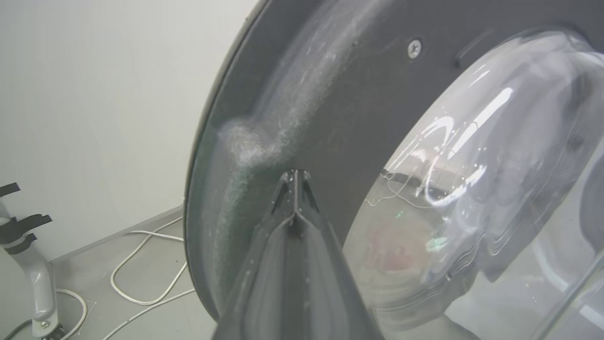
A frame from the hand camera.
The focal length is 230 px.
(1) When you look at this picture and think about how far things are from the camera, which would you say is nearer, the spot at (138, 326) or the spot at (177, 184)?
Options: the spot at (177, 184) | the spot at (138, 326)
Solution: the spot at (138, 326)
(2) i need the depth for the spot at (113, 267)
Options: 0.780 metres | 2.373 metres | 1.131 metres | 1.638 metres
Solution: 0.780 metres
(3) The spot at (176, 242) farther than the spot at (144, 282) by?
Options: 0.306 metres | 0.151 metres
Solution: 0.151 metres
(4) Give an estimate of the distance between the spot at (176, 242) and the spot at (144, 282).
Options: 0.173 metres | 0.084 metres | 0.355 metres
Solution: 0.173 metres
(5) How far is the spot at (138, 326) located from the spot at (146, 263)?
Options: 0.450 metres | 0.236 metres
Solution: 0.236 metres
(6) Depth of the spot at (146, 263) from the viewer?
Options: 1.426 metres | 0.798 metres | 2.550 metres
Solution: 0.798 metres
